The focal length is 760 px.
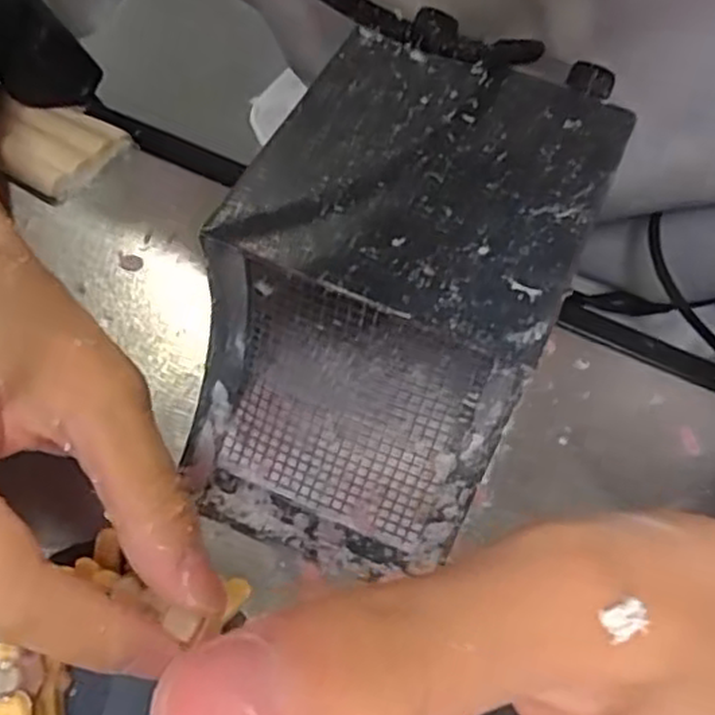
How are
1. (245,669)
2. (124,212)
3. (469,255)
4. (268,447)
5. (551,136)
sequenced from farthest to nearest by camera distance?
1. (124,212)
2. (268,447)
3. (551,136)
4. (469,255)
5. (245,669)

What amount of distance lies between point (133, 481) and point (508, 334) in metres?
0.092

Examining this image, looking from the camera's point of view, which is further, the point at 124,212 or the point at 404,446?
the point at 124,212

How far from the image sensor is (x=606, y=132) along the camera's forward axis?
198mm

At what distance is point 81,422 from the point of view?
0.601 ft

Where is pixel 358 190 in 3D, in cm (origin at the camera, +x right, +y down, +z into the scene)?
(0.0, -4.1, 18.6)

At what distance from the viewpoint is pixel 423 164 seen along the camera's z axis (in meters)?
0.192

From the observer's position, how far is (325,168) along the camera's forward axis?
189mm

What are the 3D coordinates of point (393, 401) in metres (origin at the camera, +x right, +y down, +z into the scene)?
(0.010, 0.012, 0.203)

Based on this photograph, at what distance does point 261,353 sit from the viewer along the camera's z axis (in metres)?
0.213

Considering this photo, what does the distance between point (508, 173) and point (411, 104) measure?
33mm

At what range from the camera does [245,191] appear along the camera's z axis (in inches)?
7.25

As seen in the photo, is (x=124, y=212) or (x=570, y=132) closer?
(x=570, y=132)

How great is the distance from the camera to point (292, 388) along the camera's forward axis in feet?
0.706

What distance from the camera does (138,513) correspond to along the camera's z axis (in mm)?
176

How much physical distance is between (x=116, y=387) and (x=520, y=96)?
5.10 inches

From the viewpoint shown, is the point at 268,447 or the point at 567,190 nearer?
the point at 567,190

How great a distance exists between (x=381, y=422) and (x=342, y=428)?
1.2cm

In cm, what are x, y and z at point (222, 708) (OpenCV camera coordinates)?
(-1.5, 3.8, 8.3)

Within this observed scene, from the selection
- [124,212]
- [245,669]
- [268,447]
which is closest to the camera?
[245,669]

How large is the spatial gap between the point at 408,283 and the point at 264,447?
81mm

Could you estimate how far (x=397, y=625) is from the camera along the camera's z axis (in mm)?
90

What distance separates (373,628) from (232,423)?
0.145 meters
